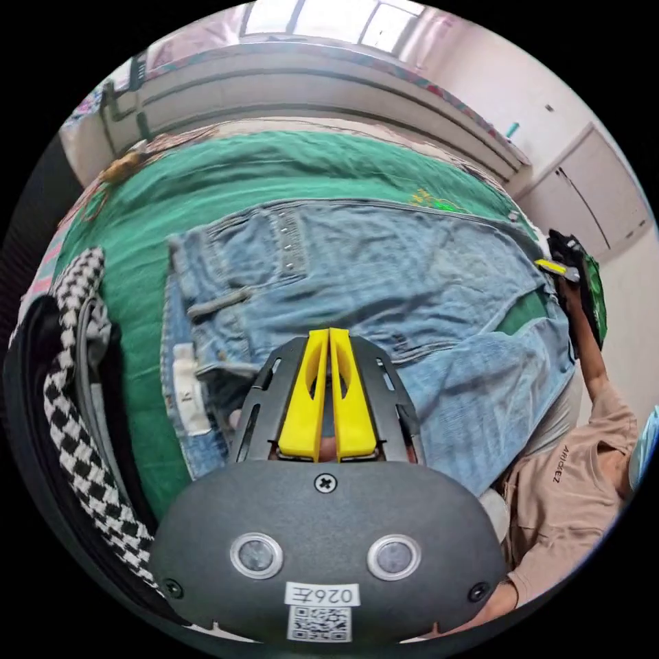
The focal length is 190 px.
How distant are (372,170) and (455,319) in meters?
0.320

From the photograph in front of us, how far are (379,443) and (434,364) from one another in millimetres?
137

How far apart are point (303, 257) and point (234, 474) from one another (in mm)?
193

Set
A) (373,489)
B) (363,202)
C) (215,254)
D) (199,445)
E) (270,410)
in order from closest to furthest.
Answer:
1. (373,489)
2. (270,410)
3. (199,445)
4. (215,254)
5. (363,202)

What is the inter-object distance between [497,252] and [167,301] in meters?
0.592

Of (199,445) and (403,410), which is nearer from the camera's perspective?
(403,410)

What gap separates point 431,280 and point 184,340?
28.3 centimetres

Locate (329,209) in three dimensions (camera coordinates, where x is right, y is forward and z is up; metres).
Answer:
(-0.002, 0.219, 0.163)

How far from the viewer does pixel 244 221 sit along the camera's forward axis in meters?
0.190

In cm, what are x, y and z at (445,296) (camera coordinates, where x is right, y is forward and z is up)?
(15.0, 22.5, 5.2)

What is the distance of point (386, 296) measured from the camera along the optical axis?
0.642ft

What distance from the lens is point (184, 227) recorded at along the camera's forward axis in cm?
18.7

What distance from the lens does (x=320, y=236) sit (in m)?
0.204

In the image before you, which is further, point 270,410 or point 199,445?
point 199,445

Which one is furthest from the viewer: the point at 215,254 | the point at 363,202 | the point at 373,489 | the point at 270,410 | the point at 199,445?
the point at 363,202

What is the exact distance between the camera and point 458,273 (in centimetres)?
25.5

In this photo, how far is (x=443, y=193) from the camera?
1.126ft

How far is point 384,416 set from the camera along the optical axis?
0.071m

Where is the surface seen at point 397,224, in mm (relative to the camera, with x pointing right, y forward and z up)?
(96, 246, 163)

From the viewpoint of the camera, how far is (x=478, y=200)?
0.398 meters

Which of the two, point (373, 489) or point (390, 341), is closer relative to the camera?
point (373, 489)

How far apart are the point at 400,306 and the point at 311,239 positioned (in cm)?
12.3

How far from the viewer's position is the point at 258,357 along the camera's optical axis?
6.09 inches
